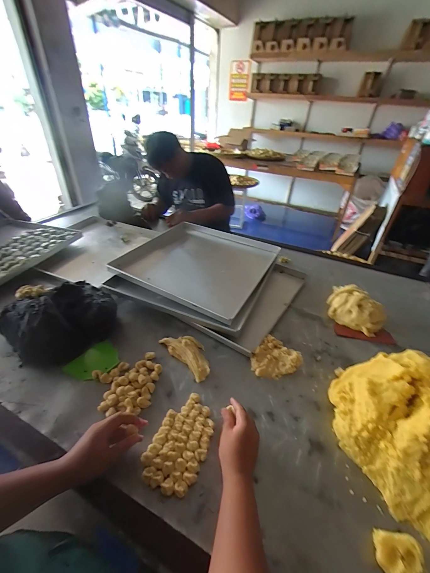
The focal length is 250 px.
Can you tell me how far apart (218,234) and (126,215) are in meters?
0.62

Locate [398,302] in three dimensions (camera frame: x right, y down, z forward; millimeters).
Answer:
(649, 55, 879)

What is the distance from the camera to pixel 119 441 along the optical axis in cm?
44.8

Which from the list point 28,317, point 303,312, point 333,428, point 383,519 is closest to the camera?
point 383,519

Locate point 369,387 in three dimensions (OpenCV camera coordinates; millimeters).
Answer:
(319, 209, 515)

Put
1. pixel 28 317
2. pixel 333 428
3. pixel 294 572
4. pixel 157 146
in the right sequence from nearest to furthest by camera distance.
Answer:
pixel 294 572 → pixel 333 428 → pixel 28 317 → pixel 157 146

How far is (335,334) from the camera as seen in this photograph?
2.527 ft

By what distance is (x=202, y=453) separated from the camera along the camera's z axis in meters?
0.49

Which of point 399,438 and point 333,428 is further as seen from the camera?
point 333,428

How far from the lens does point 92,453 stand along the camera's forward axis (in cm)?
42.8

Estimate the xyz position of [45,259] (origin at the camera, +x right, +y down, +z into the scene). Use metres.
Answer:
(-0.671, -0.107, 0.985)

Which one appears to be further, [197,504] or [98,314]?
[98,314]

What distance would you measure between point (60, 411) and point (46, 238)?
0.78 metres

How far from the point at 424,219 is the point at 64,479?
2.32 metres

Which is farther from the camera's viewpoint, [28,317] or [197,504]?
[28,317]

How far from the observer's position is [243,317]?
2.450ft

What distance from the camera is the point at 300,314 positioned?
0.82 metres

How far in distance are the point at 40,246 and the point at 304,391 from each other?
3.555 feet

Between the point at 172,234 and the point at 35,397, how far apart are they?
75.6 cm

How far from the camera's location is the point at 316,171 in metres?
2.34

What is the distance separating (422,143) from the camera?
1.62m

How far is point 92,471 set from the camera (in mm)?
425

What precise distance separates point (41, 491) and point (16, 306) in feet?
1.41
